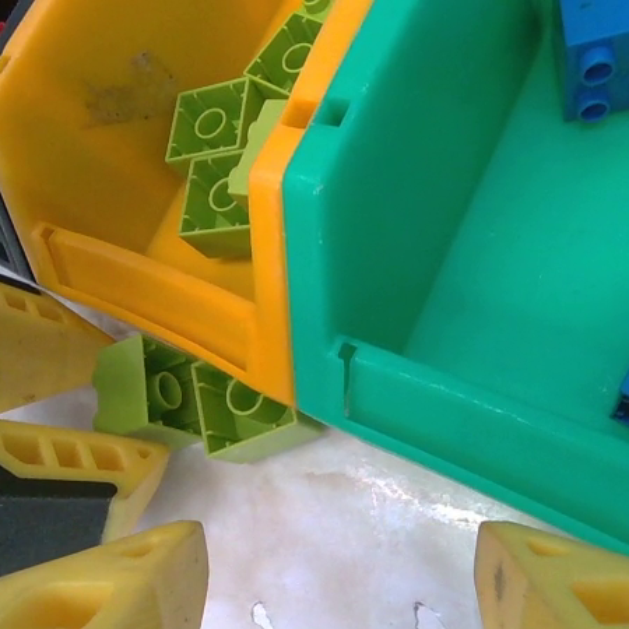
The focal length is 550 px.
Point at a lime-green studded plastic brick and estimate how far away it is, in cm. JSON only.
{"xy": [215, 227], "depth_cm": 19.8}
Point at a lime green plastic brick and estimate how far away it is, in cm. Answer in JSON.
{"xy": [140, 376], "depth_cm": 17.1}
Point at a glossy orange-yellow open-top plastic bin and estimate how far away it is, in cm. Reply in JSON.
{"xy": [73, 108], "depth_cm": 18.3}
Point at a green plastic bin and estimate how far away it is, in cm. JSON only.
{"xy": [488, 248], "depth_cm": 16.8}
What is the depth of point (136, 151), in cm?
20.8
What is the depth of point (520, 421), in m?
0.110
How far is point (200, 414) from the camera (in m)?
0.168
